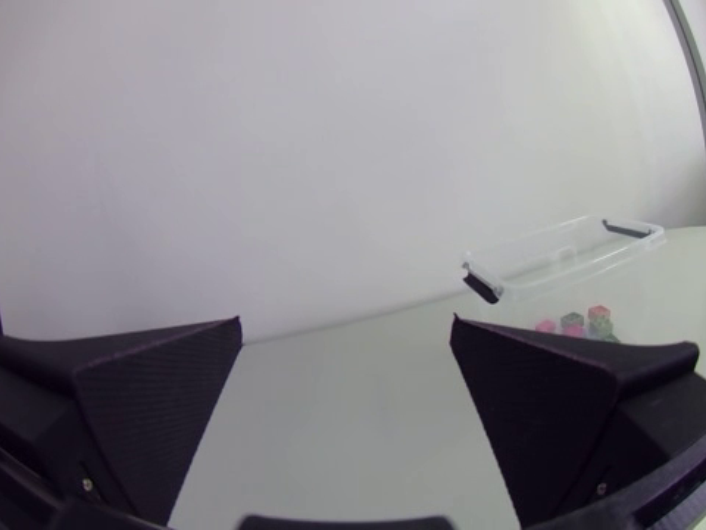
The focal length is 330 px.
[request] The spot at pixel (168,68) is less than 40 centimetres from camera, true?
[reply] no
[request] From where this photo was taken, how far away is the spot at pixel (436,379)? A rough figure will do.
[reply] 49 centimetres.
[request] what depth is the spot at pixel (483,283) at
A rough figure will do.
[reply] The spot at pixel (483,283) sits about 38 centimetres away.
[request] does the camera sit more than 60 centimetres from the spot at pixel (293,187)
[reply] yes
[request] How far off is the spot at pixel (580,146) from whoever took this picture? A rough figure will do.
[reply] Somewhere near 71 centimetres.
